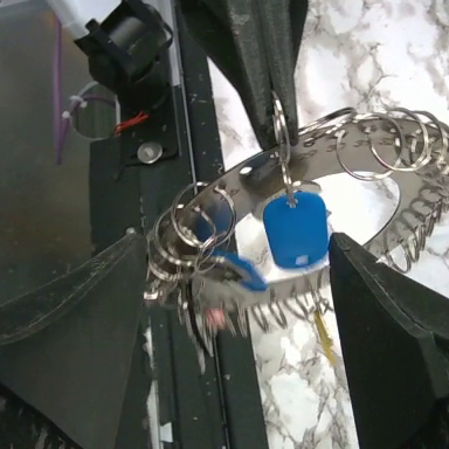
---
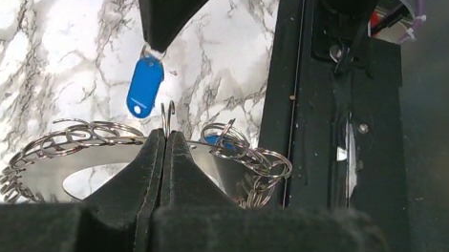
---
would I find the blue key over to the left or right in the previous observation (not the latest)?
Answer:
right
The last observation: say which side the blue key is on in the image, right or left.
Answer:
left
